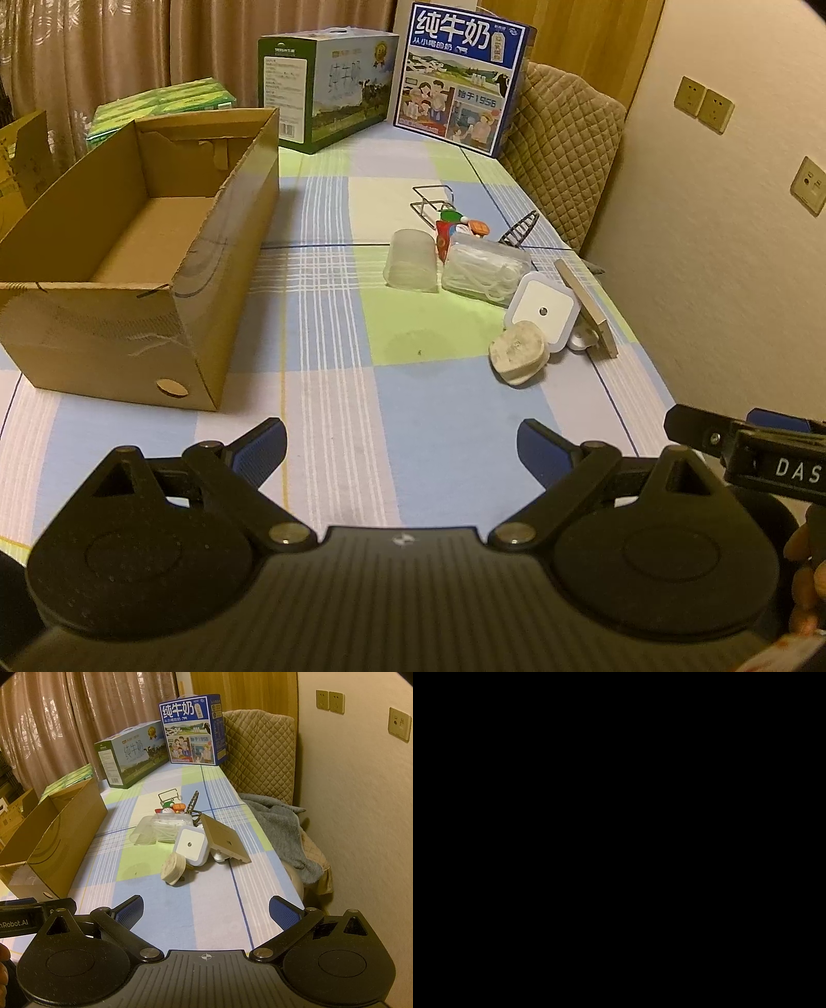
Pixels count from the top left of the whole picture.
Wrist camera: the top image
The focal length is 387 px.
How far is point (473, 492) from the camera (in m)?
0.259
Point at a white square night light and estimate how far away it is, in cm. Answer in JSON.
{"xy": [542, 309], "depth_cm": 34.6}
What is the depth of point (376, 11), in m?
1.124
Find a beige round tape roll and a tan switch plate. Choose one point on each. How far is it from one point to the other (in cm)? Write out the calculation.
Beige round tape roll: at (518, 353), depth ≈ 31.6 cm
Tan switch plate: at (589, 306), depth ≈ 32.9 cm
Difference across the image ≈ 8.7 cm
Depth difference = 32.9 - 31.6 = 1.3 cm
Straight-line distance = √(difference across the image² + depth difference²) = √(8.7² + 1.3²) = 8.8 cm
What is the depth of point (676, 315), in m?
0.775
